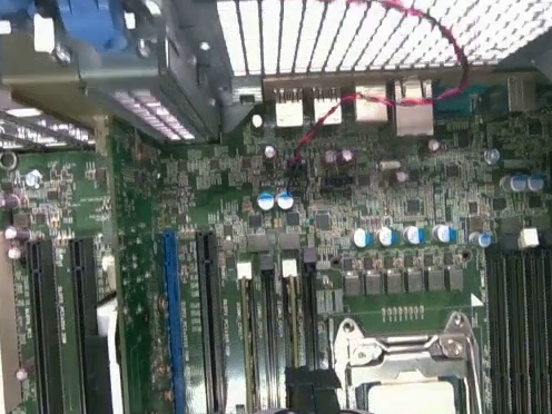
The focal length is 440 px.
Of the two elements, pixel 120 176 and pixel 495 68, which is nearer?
pixel 120 176

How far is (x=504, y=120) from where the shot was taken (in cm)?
22.3

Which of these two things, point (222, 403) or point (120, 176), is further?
point (222, 403)

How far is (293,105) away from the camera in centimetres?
20.7

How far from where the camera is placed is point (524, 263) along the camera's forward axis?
0.719ft

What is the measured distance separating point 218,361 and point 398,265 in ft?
0.333

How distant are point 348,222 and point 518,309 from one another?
0.315 ft

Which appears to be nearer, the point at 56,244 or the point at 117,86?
the point at 117,86

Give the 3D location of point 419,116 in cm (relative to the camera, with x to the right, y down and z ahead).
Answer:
(6.3, -4.0, 19.3)

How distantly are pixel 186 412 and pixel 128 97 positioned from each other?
6.31 inches

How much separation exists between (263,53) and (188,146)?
3.03 inches

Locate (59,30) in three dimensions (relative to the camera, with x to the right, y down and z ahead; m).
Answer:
(-0.053, -0.044, 0.110)

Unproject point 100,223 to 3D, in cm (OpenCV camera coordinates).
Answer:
(-8.7, 0.8, 21.9)

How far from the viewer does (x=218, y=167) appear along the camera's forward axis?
0.221 m

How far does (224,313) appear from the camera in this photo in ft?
0.717

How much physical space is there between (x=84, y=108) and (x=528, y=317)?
223 millimetres

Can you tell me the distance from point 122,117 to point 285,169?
0.297 ft

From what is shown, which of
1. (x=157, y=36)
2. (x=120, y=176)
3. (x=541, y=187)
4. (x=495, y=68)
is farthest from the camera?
(x=541, y=187)

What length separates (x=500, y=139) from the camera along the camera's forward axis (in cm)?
22.3

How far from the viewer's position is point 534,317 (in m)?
0.217

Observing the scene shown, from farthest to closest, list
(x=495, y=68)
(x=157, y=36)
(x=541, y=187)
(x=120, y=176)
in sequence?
(x=541, y=187), (x=495, y=68), (x=120, y=176), (x=157, y=36)

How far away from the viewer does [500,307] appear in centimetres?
21.7

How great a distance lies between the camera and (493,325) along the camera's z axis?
0.723ft
